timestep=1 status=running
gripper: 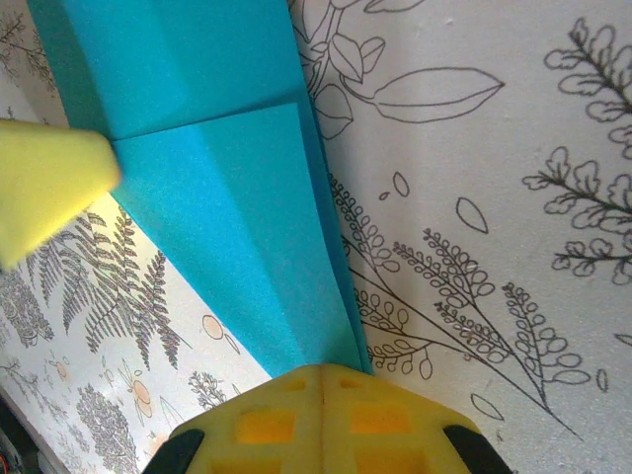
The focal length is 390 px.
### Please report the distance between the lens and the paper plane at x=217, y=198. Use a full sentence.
Relative to the camera, the paper plane at x=217, y=198 sits at a depth of 3.7 inches.

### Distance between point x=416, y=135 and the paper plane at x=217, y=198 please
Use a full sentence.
As the crow flies, point x=416, y=135 to the paper plane at x=217, y=198 is 2.0 inches.

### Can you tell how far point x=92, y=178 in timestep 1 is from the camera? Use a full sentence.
The image puts point x=92, y=178 in timestep 1 at a depth of 4.2 inches.

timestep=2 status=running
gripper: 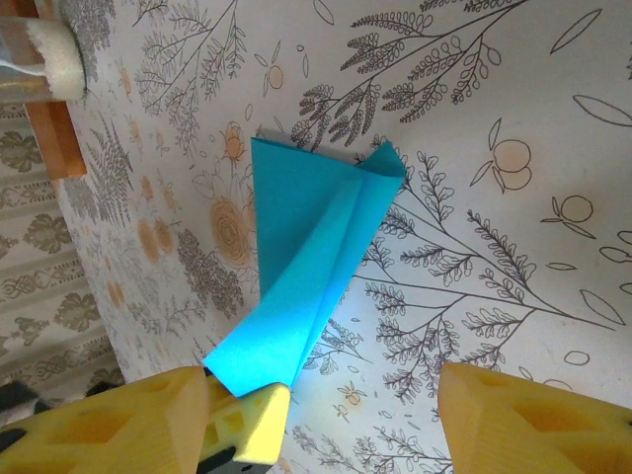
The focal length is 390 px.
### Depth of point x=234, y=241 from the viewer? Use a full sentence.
Relative to the camera, point x=234, y=241 sits at a depth of 8.8 inches.

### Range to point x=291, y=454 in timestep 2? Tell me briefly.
Point x=291, y=454 in timestep 2 sits 9.9 inches from the camera.

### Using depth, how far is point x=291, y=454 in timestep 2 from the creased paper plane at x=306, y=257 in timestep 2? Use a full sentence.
From point x=291, y=454 in timestep 2 to the creased paper plane at x=306, y=257 in timestep 2 it is 6.8 inches.

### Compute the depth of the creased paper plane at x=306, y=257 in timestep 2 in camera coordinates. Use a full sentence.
From where the picture was taken, the creased paper plane at x=306, y=257 in timestep 2 is about 5.7 inches away.

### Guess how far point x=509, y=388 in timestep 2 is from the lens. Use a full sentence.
From the lens, point x=509, y=388 in timestep 2 is about 3.0 inches away.

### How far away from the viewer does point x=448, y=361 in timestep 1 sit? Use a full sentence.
The distance between the lens and point x=448, y=361 in timestep 1 is 2.9 inches.

